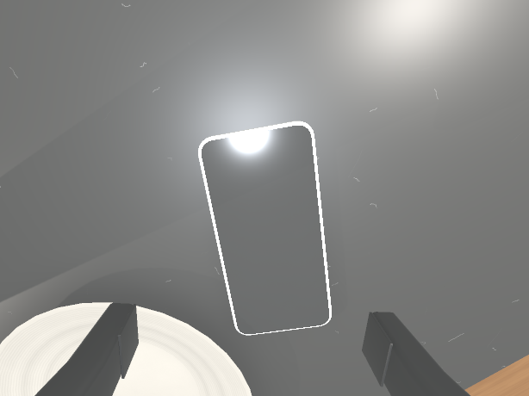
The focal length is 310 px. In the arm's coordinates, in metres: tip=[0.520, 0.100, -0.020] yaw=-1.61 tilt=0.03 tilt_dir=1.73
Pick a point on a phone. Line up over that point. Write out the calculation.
Phone: at (269, 225)
Where the gripper would land: (248, 244)
Offset right in the picture ~ 0.012 m
Offset up in the picture ~ 0.012 m
Picture right, in the arm's axes = (cos(yaw), sin(yaw)) = (cos(-1.61), sin(-1.61)) = (-0.039, -0.999)
Picture up, in the arm's axes = (-sin(yaw), cos(yaw)) = (0.999, -0.039)
Move = offset right * picture right + offset up * picture up = 0.012 * (-0.039, -0.999) + 0.012 * (0.999, -0.039) = (0.012, -0.012) m
Target = tip + move = (0.520, 0.100) + (0.012, -0.012) = (0.532, 0.088) m
Length of the move = sqrt(0.012**2 + (-0.012)**2) = 0.017 m
Lined up already (within 0.02 m)? 0.017 < 0.02, so yes
